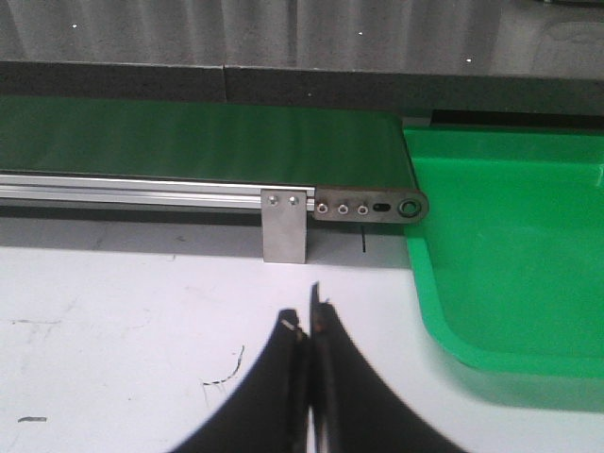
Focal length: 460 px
**Question:** what is distance of the point at <73, 51> to the camera
**Answer:** approx. 51.8 cm

**Question:** From this vantage point, how far off is the point at <491, 388>?
**Answer:** approx. 27.7 cm

**Question:** Give me the depth of the point at <368, 179>.
**Answer:** approx. 34.1 cm

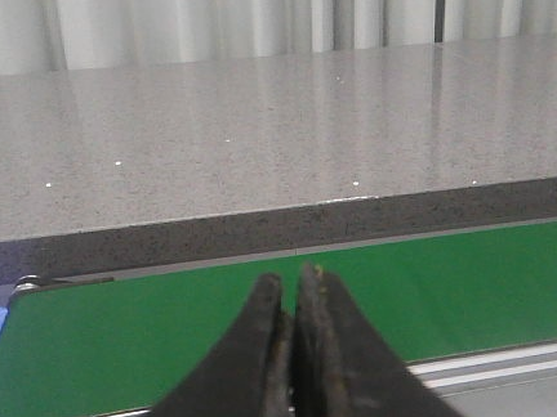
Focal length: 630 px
**Question:** what is distance of the point at <231, 350> to the camera
**Answer:** approx. 9.0 cm

**Question:** From this vantage point, how far off is the point at <179, 21>?
**Answer:** approx. 111.0 cm

**Question:** Give me the depth of the point at <478, 342>.
**Answer:** approx. 41.9 cm

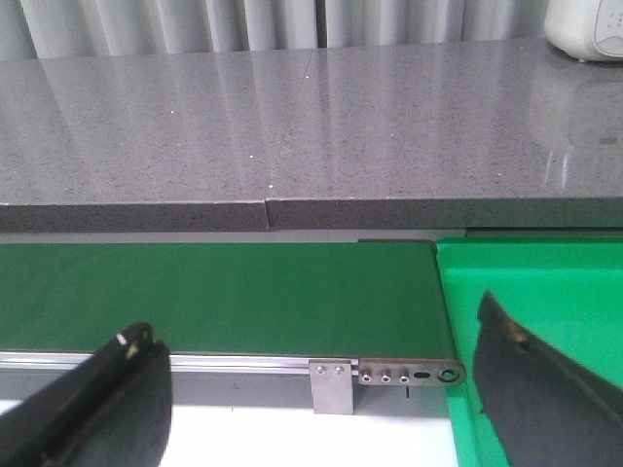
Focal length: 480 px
**Question:** what is distance of the point at <527, 342> to the camera
**Answer:** approx. 9.5 cm

**Question:** From this vantage point, how far off is the point at <552, 150>?
**Answer:** approx. 58.4 cm

**Question:** Give me the depth of the point at <37, 315>.
**Answer:** approx. 43.7 cm

